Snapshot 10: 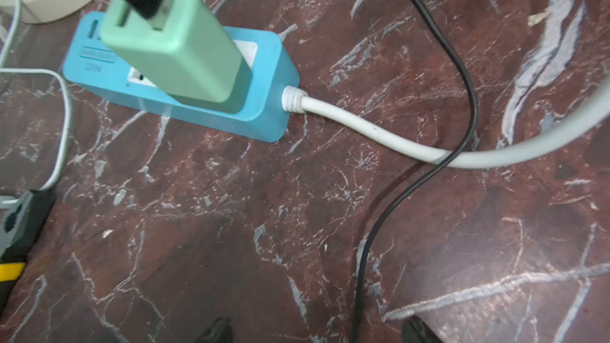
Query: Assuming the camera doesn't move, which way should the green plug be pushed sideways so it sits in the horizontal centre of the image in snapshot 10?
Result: right
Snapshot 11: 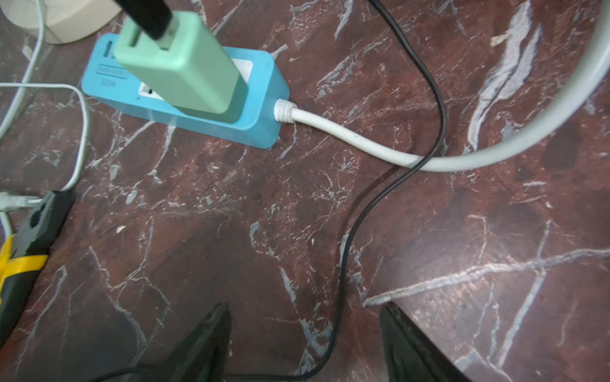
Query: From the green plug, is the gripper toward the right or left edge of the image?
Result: right
